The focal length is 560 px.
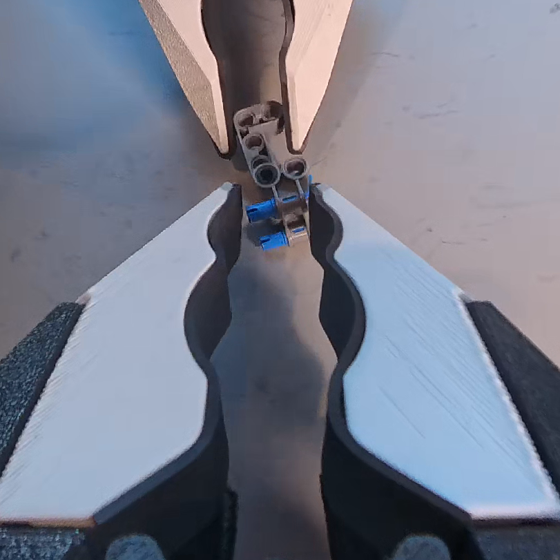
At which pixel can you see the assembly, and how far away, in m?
[273, 179], 0.152 m

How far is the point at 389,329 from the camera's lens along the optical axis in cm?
9.0

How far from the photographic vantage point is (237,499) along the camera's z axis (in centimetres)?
15.4

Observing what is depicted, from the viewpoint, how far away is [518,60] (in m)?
0.19

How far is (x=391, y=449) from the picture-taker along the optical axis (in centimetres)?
7.2

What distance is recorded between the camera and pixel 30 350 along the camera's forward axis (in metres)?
0.09

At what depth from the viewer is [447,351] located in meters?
0.09

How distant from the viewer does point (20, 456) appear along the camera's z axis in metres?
0.07

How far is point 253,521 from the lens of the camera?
0.15 m
